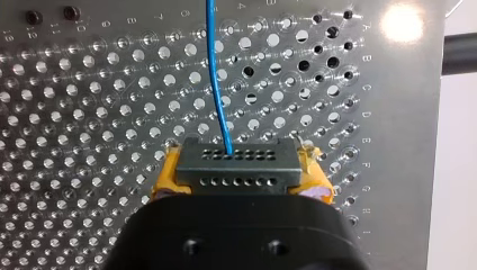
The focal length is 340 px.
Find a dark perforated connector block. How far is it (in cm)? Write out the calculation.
Position in the image: (260, 171)
Opposite edges: (177, 166), (299, 166)
Size in pixels = 299 − 177 = 122 px
Physical size ≈ 4.1 cm
Depth = focal length × physical size ÷ size in pixels = 340 × 4.1 ÷ 122 = 11.4 cm
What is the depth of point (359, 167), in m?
0.286
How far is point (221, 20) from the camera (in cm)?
24.2
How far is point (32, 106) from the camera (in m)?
0.276
